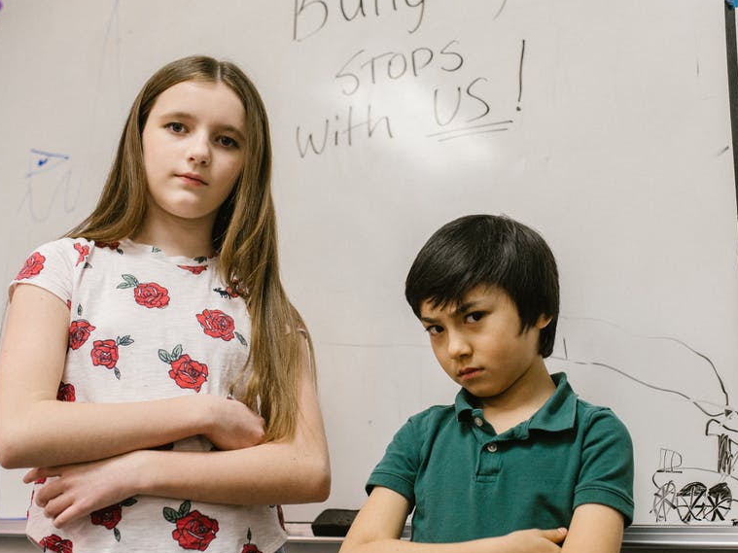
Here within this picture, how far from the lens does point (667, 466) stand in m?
1.17

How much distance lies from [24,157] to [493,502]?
4.88ft

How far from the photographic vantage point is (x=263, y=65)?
5.59ft

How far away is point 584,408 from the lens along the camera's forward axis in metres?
0.99

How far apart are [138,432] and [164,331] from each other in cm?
15

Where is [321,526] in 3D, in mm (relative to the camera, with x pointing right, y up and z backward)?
(-78, -411, -1382)

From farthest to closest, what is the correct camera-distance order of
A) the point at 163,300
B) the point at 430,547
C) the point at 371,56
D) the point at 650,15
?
the point at 371,56, the point at 650,15, the point at 163,300, the point at 430,547

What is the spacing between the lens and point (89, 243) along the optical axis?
1.11 m

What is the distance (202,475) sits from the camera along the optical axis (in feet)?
3.14

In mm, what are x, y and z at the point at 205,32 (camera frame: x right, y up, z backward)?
(-346, 519, -1809)

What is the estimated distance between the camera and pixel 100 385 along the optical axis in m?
1.02

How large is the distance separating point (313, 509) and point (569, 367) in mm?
520

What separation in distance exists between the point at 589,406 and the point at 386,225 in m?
0.59

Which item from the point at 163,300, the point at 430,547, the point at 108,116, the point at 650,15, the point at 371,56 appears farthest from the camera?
the point at 108,116

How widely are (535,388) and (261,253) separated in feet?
1.38

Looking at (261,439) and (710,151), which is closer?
(261,439)

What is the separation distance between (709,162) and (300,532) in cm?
90

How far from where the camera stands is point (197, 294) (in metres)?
1.12

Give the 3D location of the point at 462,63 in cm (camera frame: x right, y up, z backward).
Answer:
(16, 37, -146)

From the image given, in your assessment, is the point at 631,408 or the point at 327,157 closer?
the point at 631,408

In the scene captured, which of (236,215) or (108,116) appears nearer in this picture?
(236,215)

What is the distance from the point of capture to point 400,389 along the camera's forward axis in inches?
55.5

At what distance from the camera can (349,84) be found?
5.19 feet
